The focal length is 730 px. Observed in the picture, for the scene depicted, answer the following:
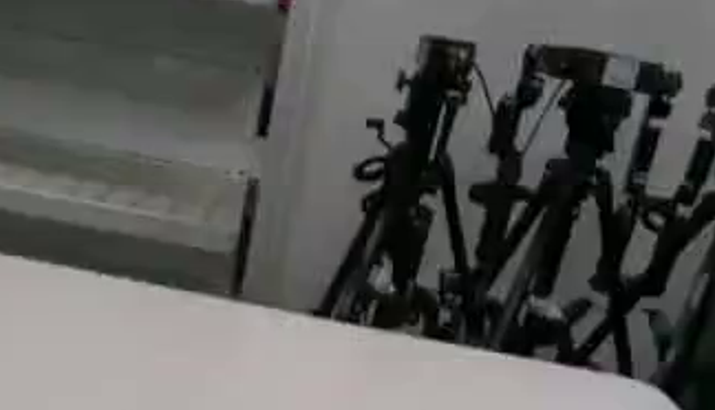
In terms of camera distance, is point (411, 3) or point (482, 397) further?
point (411, 3)

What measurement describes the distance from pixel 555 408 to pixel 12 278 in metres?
0.46

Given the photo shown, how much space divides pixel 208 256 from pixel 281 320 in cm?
82.5

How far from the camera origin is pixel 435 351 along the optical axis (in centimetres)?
64.0

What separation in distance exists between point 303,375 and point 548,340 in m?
0.86

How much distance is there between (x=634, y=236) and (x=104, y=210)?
3.246ft

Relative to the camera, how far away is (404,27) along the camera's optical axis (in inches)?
60.54

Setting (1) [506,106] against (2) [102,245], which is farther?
(2) [102,245]

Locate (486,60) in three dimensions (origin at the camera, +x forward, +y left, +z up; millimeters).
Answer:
(1566, -255, 288)

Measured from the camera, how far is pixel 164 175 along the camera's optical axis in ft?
4.36

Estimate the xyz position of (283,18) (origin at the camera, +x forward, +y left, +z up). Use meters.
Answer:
(0.938, 0.095, 0.230)

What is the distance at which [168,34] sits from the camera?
4.533 feet

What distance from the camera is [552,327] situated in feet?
4.27

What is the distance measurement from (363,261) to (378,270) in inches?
1.16

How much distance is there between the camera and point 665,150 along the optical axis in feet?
5.13

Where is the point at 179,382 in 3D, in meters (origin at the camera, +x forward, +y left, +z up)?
(0.484, 0.122, -0.122)

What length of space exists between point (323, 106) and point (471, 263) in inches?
17.43

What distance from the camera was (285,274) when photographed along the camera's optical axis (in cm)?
157.7

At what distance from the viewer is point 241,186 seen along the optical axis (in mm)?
1361

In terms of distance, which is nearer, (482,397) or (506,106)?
(482,397)

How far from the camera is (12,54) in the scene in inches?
54.36

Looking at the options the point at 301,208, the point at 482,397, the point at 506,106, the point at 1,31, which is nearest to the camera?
the point at 482,397

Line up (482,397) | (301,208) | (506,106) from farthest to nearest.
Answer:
(301,208) > (506,106) > (482,397)
